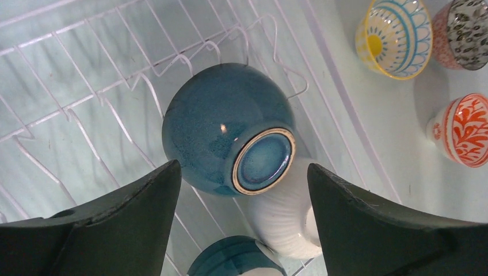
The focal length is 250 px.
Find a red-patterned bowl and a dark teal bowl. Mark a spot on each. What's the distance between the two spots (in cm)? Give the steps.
Red-patterned bowl: at (466, 129), depth ≈ 41.8 cm
Dark teal bowl: at (218, 121), depth ≈ 17.8 cm
Gap across the image ≈ 39.6 cm
Depth gap = 41.8 - 17.8 = 24.0 cm
Total distance = √(gap across the image² + depth gap²) = √(39.6² + 24.0²) = 46.3 cm
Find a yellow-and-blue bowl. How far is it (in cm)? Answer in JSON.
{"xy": [393, 37], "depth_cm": 37.0}
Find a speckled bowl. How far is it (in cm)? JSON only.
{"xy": [466, 31], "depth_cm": 41.2}
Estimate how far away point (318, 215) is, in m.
0.126
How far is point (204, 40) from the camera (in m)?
0.286
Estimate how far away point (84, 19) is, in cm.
24.3
